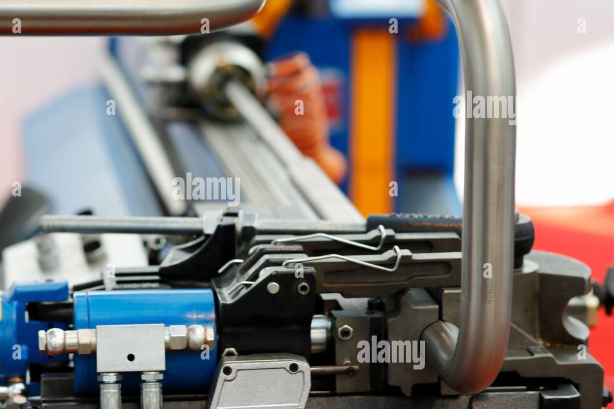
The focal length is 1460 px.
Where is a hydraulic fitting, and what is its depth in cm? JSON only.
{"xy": [89, 340], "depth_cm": 132.4}
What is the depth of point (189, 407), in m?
1.359
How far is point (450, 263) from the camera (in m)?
1.365
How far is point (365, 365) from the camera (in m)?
1.381
